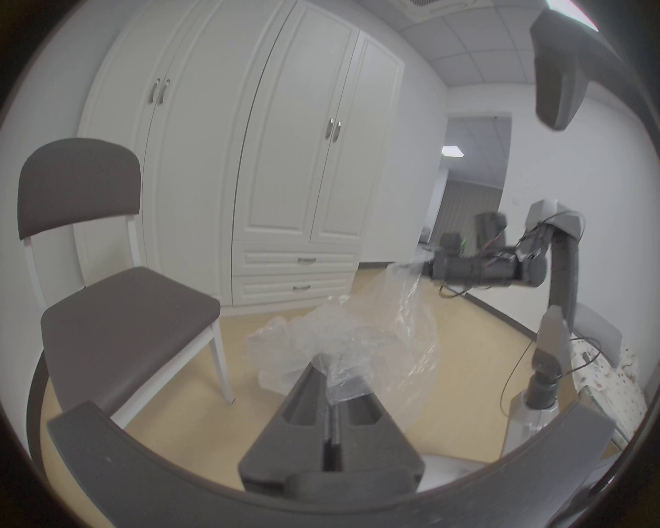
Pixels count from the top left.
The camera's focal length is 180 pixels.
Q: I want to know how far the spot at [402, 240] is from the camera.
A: Maybe 90.1 inches.
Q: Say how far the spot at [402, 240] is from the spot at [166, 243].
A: About 94.5 inches.
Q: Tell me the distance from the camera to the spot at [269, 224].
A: Somewhere near 32.0 inches.
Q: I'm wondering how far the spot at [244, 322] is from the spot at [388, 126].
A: That's roughly 56.2 inches.
